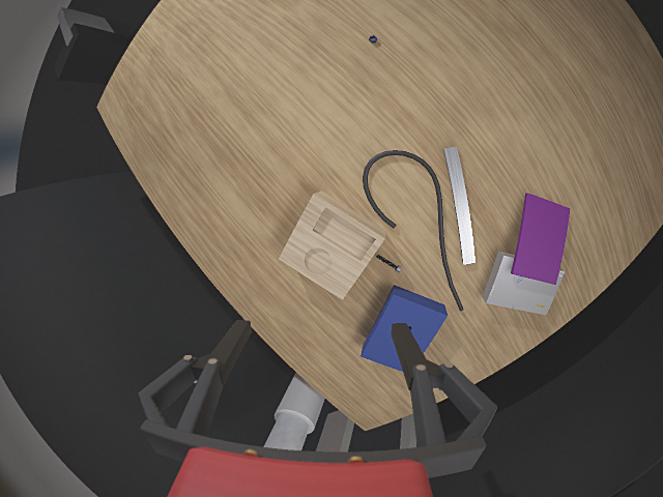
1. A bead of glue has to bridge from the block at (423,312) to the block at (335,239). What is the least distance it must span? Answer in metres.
0.051 meters
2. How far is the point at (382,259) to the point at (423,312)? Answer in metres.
0.089 meters
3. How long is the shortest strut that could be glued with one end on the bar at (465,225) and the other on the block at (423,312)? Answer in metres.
0.066 meters
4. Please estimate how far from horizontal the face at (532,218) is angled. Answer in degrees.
14 degrees
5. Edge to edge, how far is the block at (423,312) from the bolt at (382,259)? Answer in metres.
0.020 meters
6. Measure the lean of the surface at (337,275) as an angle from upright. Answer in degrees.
90 degrees
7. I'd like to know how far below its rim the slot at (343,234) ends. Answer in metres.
0.007 meters
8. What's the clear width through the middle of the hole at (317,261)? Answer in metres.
0.036 meters
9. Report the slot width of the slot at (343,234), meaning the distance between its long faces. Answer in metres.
0.034 meters
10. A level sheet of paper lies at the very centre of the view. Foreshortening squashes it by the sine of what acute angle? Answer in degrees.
68 degrees
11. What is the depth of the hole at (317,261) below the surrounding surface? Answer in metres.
0.003 meters
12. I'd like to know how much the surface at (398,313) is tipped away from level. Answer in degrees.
0 degrees
